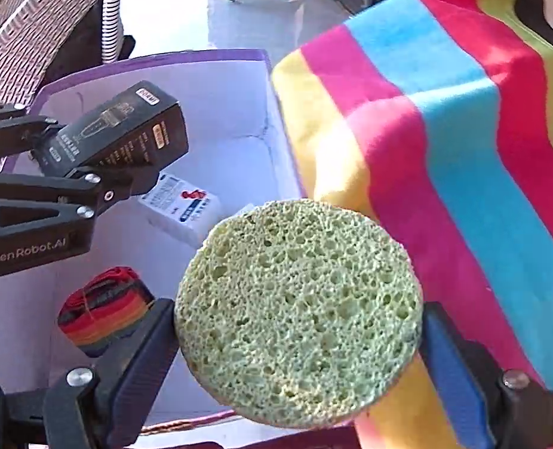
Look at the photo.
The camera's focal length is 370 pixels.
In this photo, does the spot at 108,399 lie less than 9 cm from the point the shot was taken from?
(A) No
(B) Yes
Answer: (B) Yes
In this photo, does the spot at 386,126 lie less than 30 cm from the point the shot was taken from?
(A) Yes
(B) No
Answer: (A) Yes
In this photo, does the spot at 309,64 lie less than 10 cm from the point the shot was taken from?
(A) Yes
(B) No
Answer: (B) No
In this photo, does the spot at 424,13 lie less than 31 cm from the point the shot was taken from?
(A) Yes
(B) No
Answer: (A) Yes
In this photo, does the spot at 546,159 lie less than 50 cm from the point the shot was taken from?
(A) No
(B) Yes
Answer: (B) Yes
